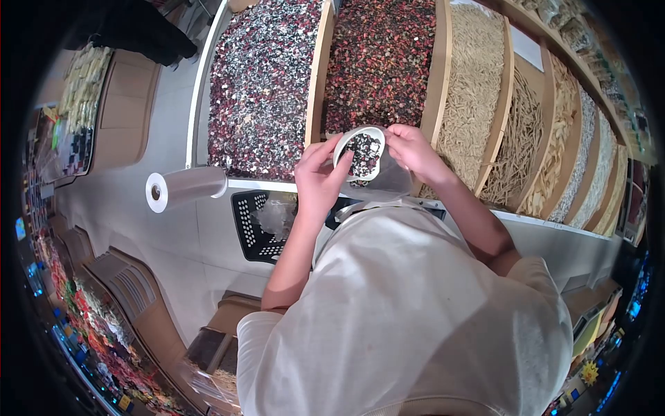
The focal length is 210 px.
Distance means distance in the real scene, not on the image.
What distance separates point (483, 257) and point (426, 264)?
174 millimetres

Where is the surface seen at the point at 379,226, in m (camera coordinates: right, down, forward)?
(0.063, 0.015, 0.339)

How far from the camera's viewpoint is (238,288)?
5.231ft

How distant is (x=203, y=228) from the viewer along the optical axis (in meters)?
1.46

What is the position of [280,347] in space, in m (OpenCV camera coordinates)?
(-0.076, 0.165, 0.226)

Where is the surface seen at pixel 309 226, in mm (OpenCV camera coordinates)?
(-52, 15, 353)

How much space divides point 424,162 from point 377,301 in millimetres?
243

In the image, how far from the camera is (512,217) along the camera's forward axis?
0.58 m

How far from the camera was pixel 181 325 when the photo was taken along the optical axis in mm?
1767

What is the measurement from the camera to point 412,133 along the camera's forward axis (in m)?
0.35

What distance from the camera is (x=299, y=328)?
24.4 cm

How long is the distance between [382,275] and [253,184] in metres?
0.47

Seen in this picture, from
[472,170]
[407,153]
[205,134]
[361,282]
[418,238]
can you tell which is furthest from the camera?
[205,134]

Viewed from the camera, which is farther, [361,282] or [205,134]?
[205,134]

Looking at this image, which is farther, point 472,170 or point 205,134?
point 205,134

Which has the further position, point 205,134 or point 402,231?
point 205,134

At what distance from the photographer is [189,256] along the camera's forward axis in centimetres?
155.2

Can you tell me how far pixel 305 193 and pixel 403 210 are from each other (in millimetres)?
171

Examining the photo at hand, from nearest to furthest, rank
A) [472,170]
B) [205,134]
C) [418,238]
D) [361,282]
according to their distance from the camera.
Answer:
[361,282]
[418,238]
[472,170]
[205,134]

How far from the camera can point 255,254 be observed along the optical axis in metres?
1.07

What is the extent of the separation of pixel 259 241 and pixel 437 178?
1.04m

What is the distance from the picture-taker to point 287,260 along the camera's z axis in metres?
0.38

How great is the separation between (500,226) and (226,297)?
6.931 ft
